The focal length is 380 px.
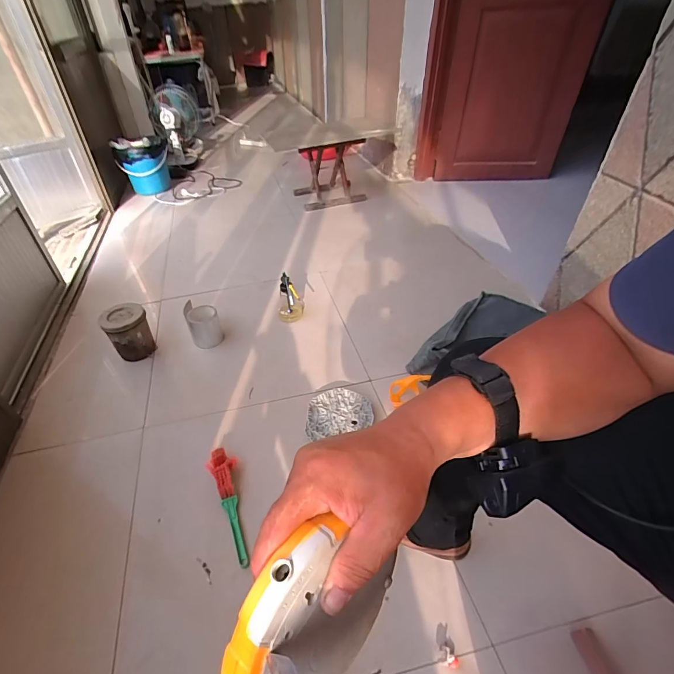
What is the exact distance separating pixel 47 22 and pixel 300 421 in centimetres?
245.0

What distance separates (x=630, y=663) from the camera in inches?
21.58

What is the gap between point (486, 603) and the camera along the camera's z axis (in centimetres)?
62.6

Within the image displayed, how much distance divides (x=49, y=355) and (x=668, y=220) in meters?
1.669

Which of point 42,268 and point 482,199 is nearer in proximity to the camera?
point 42,268

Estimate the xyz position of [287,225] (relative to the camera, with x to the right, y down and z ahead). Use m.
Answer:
(-0.246, -0.526, 1.852)

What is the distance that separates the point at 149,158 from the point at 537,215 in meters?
1.855

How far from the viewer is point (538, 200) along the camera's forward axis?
1.593 metres

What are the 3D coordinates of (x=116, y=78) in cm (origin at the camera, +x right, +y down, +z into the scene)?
(-127.8, -147.7, 222.2)

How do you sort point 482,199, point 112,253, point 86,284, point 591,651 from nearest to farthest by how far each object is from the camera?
point 591,651 → point 86,284 → point 482,199 → point 112,253

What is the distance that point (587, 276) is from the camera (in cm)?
105.6

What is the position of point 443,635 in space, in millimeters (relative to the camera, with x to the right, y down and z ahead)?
(168, 480, 585)

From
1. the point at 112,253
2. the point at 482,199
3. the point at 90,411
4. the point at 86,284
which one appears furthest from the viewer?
the point at 112,253

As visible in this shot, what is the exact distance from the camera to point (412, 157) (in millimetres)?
1969

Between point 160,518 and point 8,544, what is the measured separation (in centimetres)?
30.8

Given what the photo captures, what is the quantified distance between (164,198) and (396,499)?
2.204 meters

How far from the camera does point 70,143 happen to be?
1825 mm

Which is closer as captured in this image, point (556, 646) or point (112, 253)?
point (556, 646)

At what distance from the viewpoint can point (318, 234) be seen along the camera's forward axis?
1573 millimetres

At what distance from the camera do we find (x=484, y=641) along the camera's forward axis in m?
0.587

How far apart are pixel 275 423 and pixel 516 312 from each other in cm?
72.2

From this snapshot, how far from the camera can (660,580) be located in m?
0.357

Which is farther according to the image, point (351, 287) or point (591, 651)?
point (351, 287)
